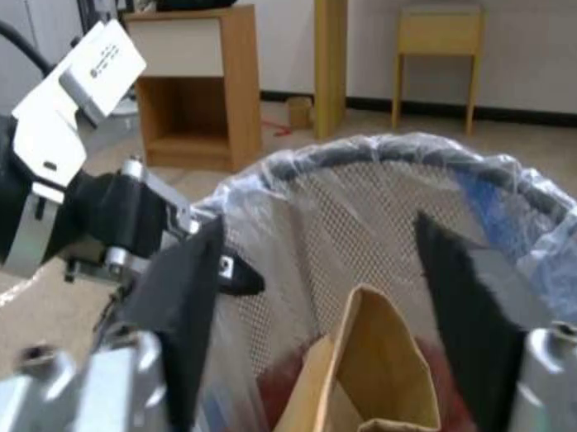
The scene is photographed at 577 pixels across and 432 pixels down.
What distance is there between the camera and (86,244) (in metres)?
0.181

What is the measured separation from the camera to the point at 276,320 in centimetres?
27.8

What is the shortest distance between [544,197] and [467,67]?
6.160 feet

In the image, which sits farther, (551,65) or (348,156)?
(551,65)

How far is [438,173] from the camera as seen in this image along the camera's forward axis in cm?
23.4

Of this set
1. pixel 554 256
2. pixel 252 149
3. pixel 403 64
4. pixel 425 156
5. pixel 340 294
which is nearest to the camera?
pixel 554 256

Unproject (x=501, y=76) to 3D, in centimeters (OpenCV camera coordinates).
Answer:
(95.8, -46.9, 181.5)

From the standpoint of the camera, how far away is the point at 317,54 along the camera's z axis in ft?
5.584

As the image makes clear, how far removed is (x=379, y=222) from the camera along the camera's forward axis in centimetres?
26.0

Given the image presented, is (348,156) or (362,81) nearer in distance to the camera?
(348,156)

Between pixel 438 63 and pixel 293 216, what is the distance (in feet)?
6.082

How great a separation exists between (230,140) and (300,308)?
4.023 feet

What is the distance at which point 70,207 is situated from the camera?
0.585 ft

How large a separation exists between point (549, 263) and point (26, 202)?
0.732 feet

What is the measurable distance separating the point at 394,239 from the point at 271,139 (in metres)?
1.556

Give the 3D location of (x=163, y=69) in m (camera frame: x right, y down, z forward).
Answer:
(-0.448, -0.393, 1.468)

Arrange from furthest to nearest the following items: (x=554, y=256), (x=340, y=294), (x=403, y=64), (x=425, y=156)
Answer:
1. (x=403, y=64)
2. (x=340, y=294)
3. (x=425, y=156)
4. (x=554, y=256)

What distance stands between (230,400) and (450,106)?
1.917m

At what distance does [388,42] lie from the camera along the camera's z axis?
78.29 inches

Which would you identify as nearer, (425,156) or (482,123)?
(425,156)

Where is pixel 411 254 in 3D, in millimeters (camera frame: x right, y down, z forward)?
(80, 19, 259)

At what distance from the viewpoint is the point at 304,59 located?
2150 millimetres

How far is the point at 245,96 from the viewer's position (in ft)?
5.085
